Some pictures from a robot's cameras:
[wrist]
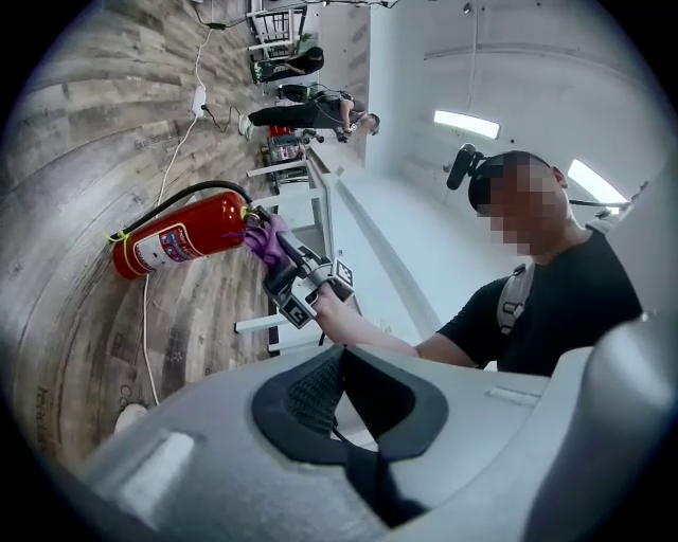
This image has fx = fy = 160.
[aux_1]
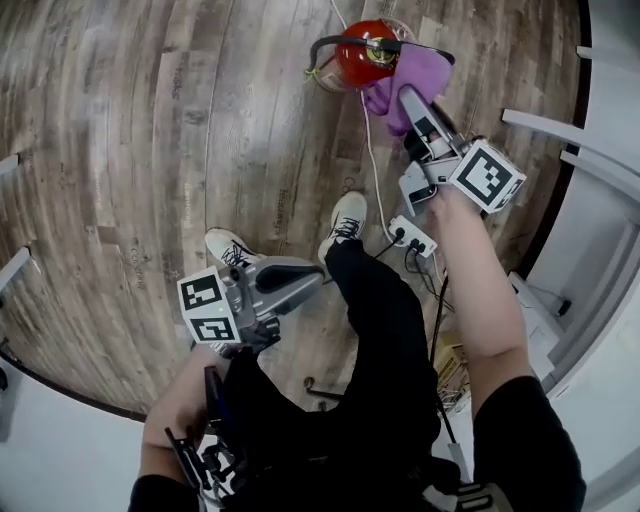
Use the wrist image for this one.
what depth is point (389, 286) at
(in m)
1.64 m

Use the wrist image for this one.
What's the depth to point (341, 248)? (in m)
2.01 m

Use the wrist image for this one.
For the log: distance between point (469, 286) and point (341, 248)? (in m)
1.53 m

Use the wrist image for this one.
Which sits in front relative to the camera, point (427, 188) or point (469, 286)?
point (469, 286)

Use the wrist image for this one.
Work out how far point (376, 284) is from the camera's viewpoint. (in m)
1.66 m

